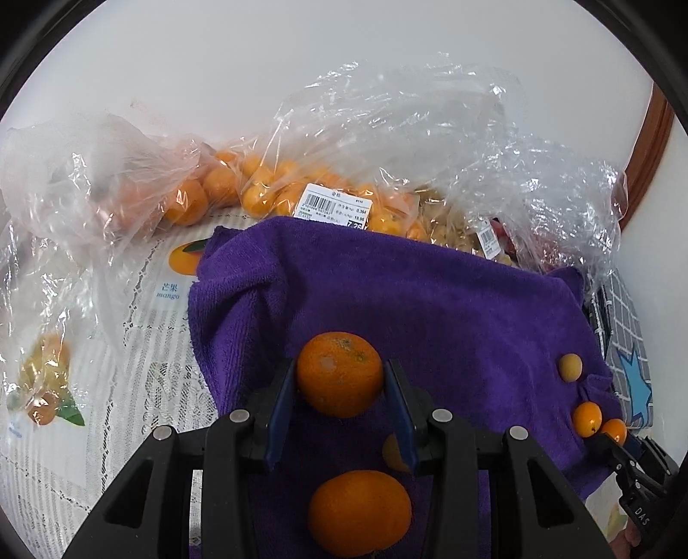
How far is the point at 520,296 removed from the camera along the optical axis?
0.216 m

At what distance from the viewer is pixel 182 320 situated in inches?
5.54

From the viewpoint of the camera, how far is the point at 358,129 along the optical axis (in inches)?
8.36

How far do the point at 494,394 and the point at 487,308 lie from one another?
0.081m

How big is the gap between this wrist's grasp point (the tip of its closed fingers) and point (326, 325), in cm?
3.5

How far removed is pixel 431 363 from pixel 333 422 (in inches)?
2.95

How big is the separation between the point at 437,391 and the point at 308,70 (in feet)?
0.925

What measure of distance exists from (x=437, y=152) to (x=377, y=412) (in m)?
0.243

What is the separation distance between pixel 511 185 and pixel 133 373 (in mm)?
370

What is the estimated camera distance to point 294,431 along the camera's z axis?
115 mm

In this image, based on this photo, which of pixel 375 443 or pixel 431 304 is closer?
pixel 375 443

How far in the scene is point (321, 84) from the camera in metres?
0.183

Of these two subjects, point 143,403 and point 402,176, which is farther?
point 402,176

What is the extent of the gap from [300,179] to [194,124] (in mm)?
142

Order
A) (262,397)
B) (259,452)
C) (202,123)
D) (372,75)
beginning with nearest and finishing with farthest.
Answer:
(259,452), (262,397), (372,75), (202,123)

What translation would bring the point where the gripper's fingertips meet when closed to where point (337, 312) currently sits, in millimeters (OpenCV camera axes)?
(-2, -25, 37)

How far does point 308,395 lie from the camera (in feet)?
0.352

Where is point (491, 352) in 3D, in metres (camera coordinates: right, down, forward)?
(0.116, 0.043, 0.176)

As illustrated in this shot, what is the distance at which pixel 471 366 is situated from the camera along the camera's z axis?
6.49 inches

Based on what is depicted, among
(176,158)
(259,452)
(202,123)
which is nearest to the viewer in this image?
(259,452)

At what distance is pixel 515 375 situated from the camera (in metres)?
0.165

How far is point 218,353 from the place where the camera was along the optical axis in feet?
0.357

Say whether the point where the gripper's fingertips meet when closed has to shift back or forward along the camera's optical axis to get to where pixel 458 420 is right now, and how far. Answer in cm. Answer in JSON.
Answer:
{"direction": "back", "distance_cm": 5.8}

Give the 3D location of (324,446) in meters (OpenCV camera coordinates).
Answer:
(-0.007, 0.073, 0.114)

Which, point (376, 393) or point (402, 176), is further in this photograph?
point (402, 176)

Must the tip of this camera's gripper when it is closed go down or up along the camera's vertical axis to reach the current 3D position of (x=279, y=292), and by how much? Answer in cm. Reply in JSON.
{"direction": "up", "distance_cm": 3.7}

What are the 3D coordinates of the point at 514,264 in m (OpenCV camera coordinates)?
(0.181, -0.033, 0.231)
